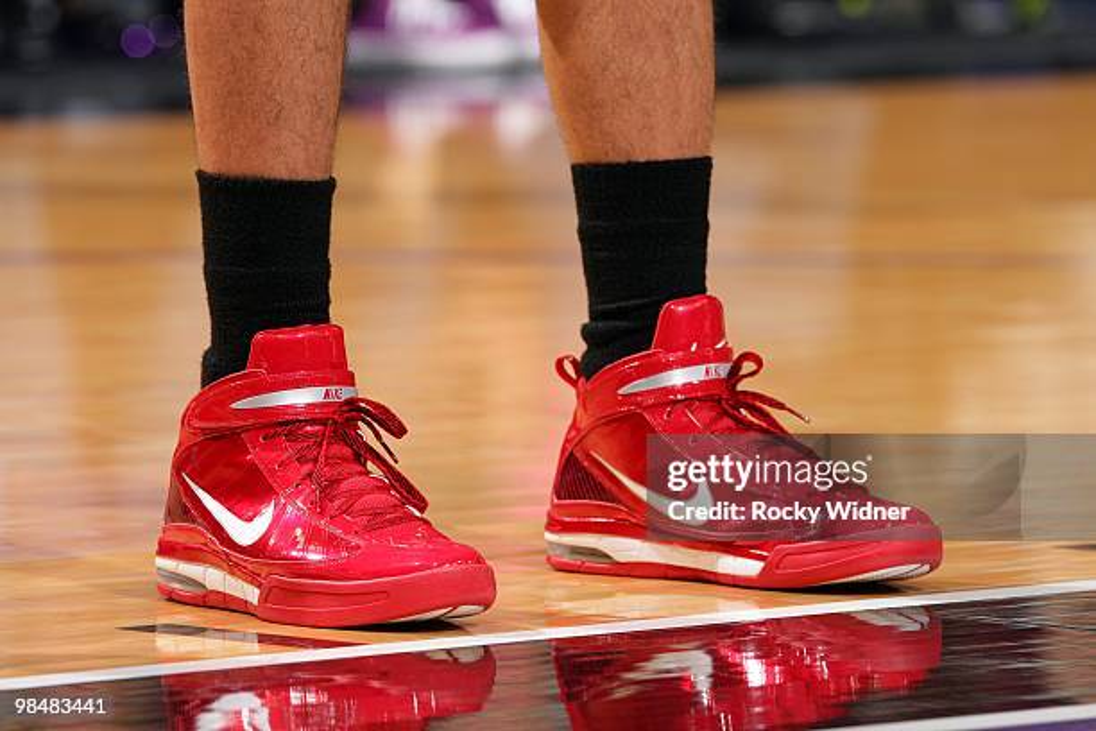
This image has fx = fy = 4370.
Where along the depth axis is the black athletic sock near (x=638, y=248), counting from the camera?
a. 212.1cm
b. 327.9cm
b.
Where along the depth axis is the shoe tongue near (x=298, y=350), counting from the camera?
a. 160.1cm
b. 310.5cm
b.
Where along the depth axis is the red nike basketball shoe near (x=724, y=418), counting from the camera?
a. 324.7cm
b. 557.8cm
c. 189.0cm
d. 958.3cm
a.
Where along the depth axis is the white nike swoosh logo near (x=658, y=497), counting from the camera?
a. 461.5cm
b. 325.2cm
b.
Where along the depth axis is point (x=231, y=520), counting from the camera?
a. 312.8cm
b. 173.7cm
a.
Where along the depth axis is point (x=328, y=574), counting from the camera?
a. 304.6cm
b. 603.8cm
a.
